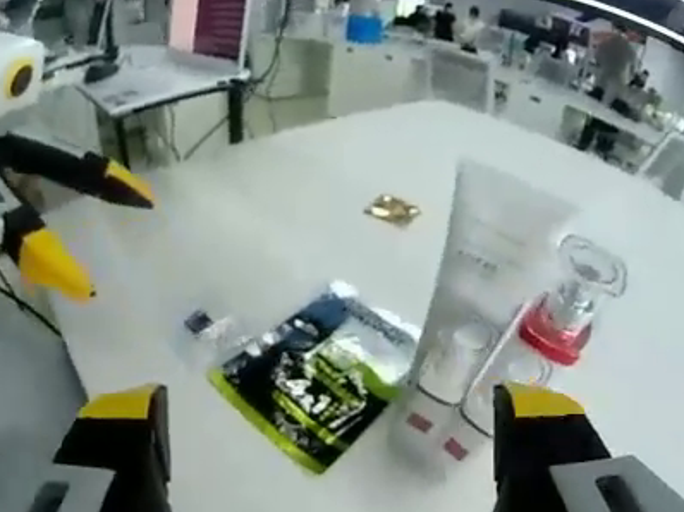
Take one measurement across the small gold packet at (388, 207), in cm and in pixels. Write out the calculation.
Actual size ≈ 6.6 cm
Edges: (372, 201), (415, 219)
Apparent size = √((415 - 372)² + (219 - 201)²) = 47 px
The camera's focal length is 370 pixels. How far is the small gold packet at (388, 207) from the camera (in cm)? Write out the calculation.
Depth = focal length · actual size / apparent size = 370 · 6.6 / 47 = 52.0 cm
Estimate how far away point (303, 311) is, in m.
0.325
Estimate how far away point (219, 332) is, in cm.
29.8
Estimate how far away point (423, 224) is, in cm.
47.2
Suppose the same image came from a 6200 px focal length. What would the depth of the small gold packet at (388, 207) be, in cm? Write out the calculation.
Depth = focal length · actual size / apparent size = 6200 · 6.6 / 47 = 870.6 cm
